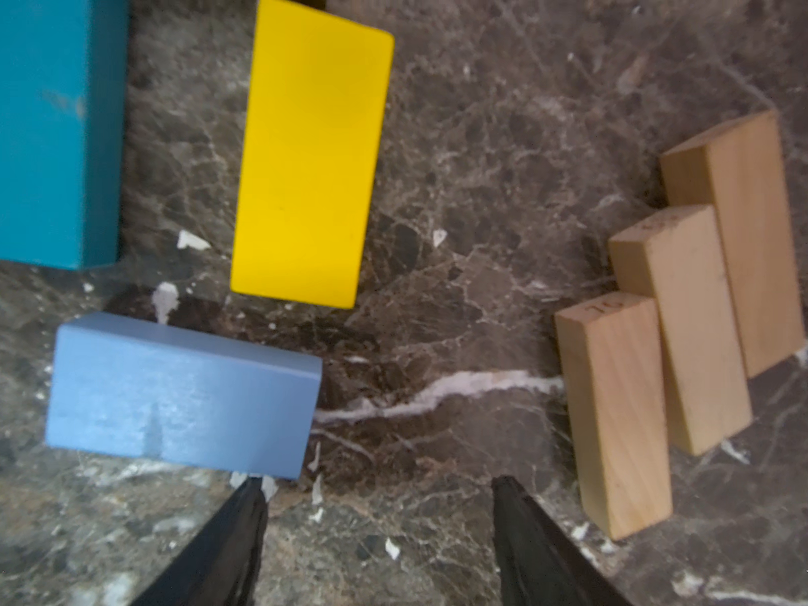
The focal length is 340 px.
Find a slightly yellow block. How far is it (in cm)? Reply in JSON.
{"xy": [322, 59], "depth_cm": 7.5}
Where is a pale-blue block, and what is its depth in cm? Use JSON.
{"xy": [171, 394], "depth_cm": 8.3}
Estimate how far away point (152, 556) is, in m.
0.10
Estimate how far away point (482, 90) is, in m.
0.10
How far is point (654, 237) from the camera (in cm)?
9.8
